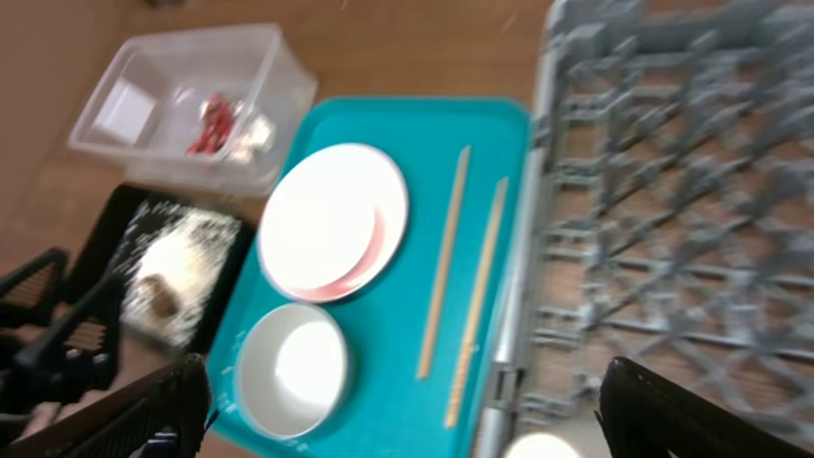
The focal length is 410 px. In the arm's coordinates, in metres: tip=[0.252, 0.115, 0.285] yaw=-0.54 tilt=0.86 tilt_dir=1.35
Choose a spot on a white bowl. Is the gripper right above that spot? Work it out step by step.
White bowl: pixel (293, 358)
Where the gripper would land: (508, 389)
Offset right in the picture ≈ -0.230 m
Offset up in the picture ≈ 0.030 m
Picture right, in the arm's axes = (cos(yaw), sin(yaw)) = (cos(-0.54), sin(-0.54)) = (0.858, -0.514)
Picture up, in the arm's axes = (-sin(yaw), cos(yaw)) = (0.514, 0.858)
Move = offset right * picture right + offset up * picture up = -0.230 * (0.858, -0.514) + 0.030 * (0.514, 0.858) = (-0.182, 0.144) m
Goal = tip + move = (0.252, 0.115) + (-0.182, 0.144) = (0.070, 0.259) m
Distance to move = sqrt((-0.182)^2 + 0.144^2) = 0.232 m
Lined up (within 0.02 m)? 0.232 >= 0.02, so no
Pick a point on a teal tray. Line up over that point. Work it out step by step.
Teal tray: pixel (386, 424)
Where the gripper would land: (508, 389)
Offset right in the picture ≈ -0.123 m
Offset up in the picture ≈ -0.030 m
Picture right, in the arm's axes = (cos(yaw), sin(yaw)) = (cos(-0.54), sin(-0.54)) = (0.858, -0.514)
Picture up, in the arm's axes = (-sin(yaw), cos(yaw)) = (0.514, 0.858)
Move = offset right * picture right + offset up * picture up = -0.123 * (0.858, -0.514) + (-0.030) * (0.514, 0.858) = (-0.121, 0.037) m
Goal = tip + move = (0.252, 0.115) + (-0.121, 0.037) = (0.131, 0.152) m
Distance to move = sqrt((-0.121)^2 + 0.037^2) = 0.127 m
Lined up already (within 0.02 m)? 0.127 >= 0.02, so no
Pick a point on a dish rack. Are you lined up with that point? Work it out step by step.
Dish rack: pixel (663, 275)
Where the gripper would land: (508, 389)
Offset right in the picture ≈ 0.121 m
Offset up in the picture ≈ 0.086 m
Picture right, in the arm's axes = (cos(yaw), sin(yaw)) = (cos(-0.54), sin(-0.54)) = (0.858, -0.514)
Picture up, in the arm's axes = (-sin(yaw), cos(yaw)) = (0.514, 0.858)
Move = offset right * picture right + offset up * picture up = 0.121 * (0.858, -0.514) + 0.086 * (0.514, 0.858) = (0.148, 0.012) m
Goal = tip + move = (0.252, 0.115) + (0.148, 0.012) = (0.400, 0.127) m
Distance to move = sqrt(0.148^2 + 0.012^2) = 0.148 m
Lined up (within 0.02 m)? 0.148 >= 0.02, so no
